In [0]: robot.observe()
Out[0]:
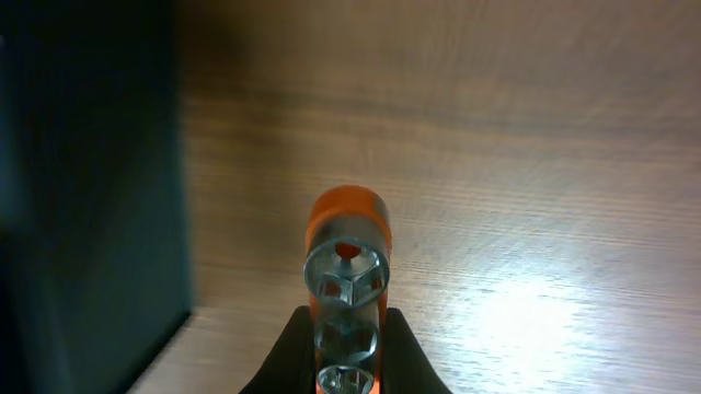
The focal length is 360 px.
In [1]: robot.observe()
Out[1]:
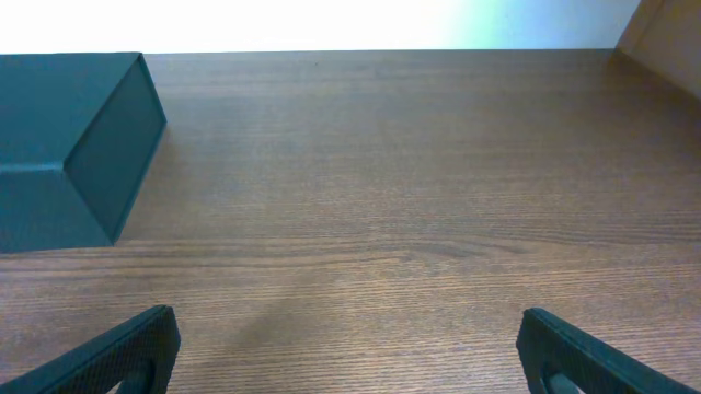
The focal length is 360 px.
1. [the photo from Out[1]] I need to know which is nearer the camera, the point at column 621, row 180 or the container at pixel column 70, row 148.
the container at pixel column 70, row 148
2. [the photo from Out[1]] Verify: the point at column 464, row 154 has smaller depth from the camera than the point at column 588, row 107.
yes
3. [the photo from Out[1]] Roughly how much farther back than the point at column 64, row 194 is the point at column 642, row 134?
19.1 cm
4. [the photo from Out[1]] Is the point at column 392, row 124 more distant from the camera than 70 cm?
no
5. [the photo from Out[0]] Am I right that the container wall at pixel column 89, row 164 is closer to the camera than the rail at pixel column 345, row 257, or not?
no
